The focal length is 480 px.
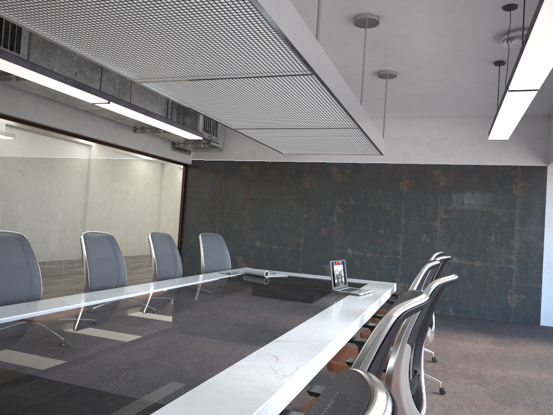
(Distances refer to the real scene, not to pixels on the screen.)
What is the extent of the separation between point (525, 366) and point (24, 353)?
4.95 meters

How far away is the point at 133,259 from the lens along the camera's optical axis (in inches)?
332

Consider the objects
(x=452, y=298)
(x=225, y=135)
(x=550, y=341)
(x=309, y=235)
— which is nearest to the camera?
(x=550, y=341)

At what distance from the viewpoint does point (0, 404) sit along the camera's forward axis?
1423 mm

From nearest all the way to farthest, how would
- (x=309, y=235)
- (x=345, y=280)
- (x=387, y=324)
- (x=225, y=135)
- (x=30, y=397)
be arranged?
(x=387, y=324) < (x=30, y=397) < (x=345, y=280) < (x=309, y=235) < (x=225, y=135)

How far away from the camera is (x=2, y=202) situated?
233 inches

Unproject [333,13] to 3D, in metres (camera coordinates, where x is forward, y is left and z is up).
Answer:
(4.53, -0.54, 1.83)

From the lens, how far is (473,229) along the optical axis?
801 cm

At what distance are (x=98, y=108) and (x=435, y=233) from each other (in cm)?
569

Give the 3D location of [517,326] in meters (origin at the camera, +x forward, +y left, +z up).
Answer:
(7.40, -3.72, -1.83)

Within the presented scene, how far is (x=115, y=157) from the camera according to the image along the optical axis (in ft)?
25.7

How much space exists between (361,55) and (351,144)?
1038 millimetres

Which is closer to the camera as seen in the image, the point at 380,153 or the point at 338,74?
the point at 338,74

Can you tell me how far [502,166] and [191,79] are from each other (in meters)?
6.31

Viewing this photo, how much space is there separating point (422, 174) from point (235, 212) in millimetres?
3611

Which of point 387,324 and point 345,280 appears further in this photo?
point 345,280

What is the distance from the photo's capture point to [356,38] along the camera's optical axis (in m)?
5.08

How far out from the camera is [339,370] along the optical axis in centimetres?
309

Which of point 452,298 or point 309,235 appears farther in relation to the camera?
point 309,235

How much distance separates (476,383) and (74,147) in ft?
19.6

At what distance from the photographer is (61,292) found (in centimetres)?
689

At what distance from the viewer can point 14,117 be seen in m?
5.95

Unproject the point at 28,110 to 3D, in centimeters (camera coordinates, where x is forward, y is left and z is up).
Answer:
(606, 313, 123)
